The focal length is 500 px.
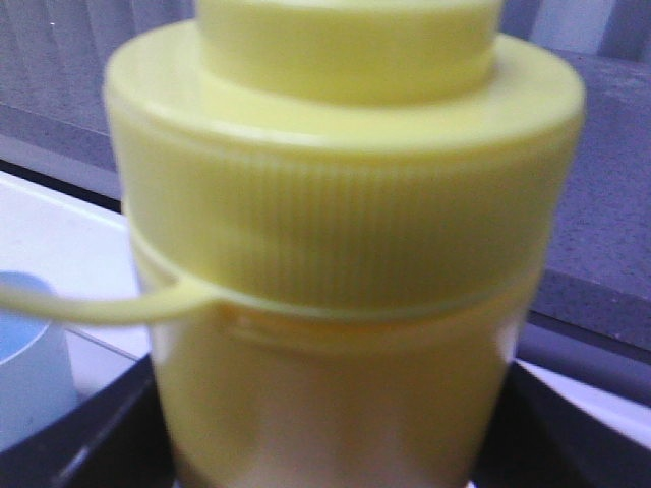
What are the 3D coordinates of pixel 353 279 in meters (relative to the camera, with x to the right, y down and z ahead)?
(0.003, 0.005, 0.053)

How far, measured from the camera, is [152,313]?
0.062 meters

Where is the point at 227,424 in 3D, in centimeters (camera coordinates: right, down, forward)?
(-1.3, 2.6, 6.7)

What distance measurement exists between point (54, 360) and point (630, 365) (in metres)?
0.383

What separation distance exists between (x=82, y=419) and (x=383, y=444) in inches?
1.63

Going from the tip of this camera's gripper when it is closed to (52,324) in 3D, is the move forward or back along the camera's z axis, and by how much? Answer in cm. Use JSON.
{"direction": "forward", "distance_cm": 13.2}

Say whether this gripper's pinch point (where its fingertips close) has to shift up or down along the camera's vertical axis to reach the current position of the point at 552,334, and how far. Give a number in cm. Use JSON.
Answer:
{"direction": "down", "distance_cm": 4.7}

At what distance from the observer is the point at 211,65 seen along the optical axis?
0.203 feet

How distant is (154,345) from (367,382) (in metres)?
0.033

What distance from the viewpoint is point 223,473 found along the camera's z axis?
0.221 feet

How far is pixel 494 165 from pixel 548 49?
90.4 centimetres

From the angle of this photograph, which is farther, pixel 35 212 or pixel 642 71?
pixel 642 71

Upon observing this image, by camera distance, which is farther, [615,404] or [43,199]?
[43,199]

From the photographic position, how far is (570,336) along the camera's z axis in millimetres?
388

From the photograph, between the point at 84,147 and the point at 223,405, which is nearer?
the point at 223,405

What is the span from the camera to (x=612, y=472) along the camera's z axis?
2.40 inches

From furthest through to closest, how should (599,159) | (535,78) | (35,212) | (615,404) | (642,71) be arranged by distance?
(642,71), (35,212), (599,159), (615,404), (535,78)

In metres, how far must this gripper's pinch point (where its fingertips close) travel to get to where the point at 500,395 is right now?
0.043

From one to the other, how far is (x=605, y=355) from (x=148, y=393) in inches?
15.37

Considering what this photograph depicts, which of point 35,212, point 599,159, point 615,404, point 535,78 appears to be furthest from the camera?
point 35,212

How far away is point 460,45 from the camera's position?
60 millimetres

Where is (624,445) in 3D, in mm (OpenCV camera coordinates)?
(40, 28, 66)

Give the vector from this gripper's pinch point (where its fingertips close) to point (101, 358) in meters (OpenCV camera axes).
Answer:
(-0.152, 0.053, 0.223)

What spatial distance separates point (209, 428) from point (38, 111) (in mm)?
553

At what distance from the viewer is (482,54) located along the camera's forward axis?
0.066m

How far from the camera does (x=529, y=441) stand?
0.074m

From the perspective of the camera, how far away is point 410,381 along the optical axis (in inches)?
2.46
